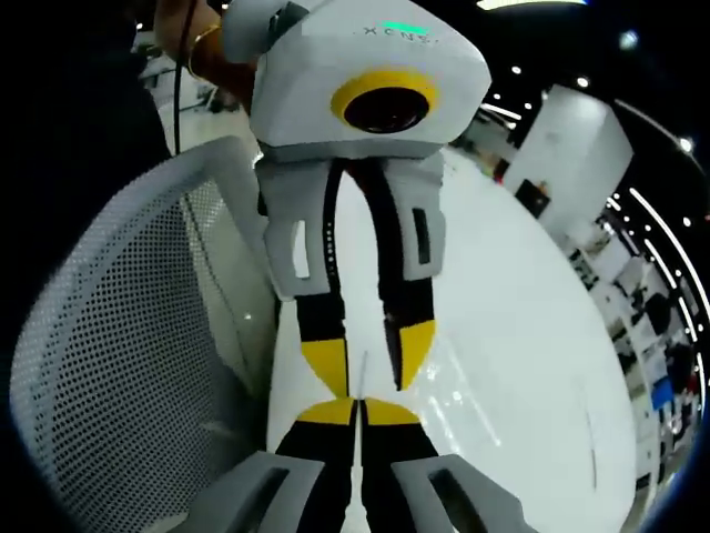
[request] depth from camera for pixel column 459, row 453
Use metres. Tell me briefly.
[reply] Roughly 0.177 meters.
[request] how much behind pixel column 359, row 217 is pixel column 486, row 252
Use metres. Tell me briefly.
[reply] Looks like 0.081 meters.
[request] In this image, is pixel column 432, row 383 over 0.1 meters away from the camera? (Y/N)
[reply] Y.
[request] Estimate how far from the lens pixel column 453, row 282 is. Use metres. Tell me briefly.
[reply] Depth: 0.357 meters.
